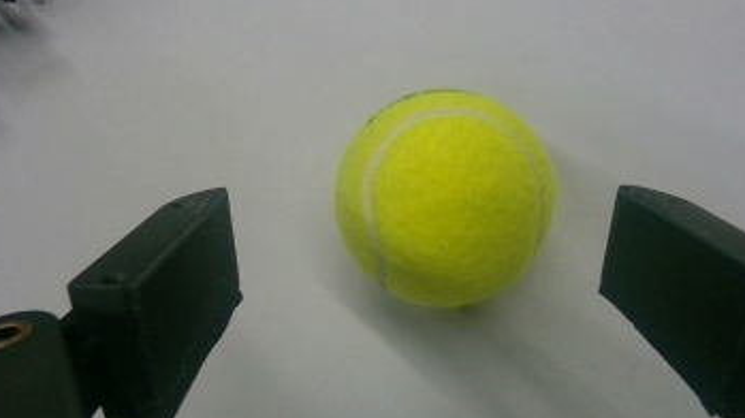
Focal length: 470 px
To pick up the tennis ball, how wide is it across? No need to be exact.
6cm
